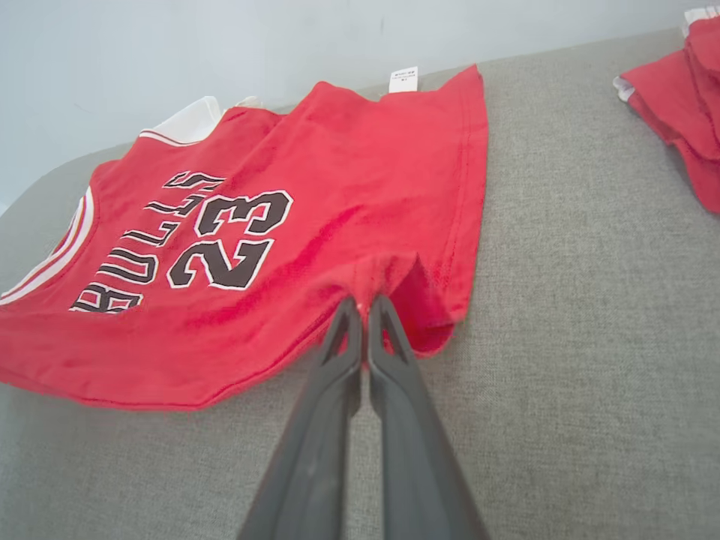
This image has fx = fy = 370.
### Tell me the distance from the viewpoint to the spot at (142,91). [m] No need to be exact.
0.65

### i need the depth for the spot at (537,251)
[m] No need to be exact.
0.19

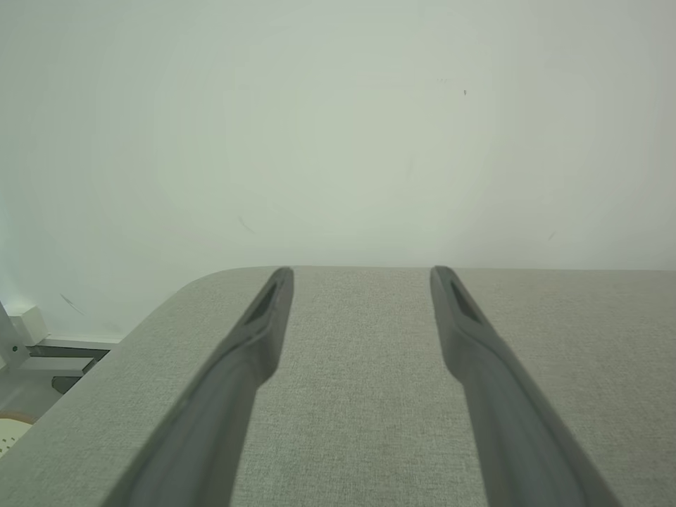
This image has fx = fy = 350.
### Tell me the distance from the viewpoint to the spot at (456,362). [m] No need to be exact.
0.09

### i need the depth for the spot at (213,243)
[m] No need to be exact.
0.73

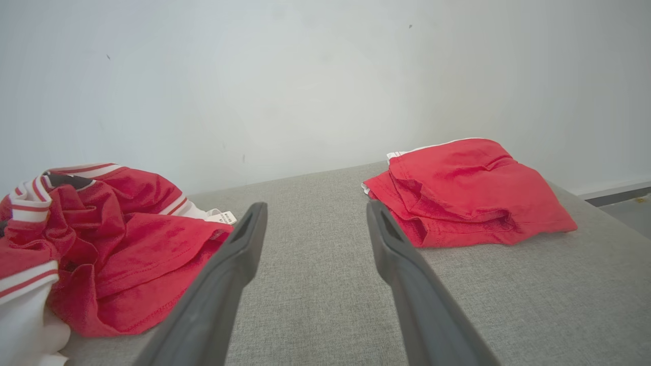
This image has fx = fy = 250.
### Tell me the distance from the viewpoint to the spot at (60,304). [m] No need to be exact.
0.20

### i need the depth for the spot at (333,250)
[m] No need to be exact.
0.25

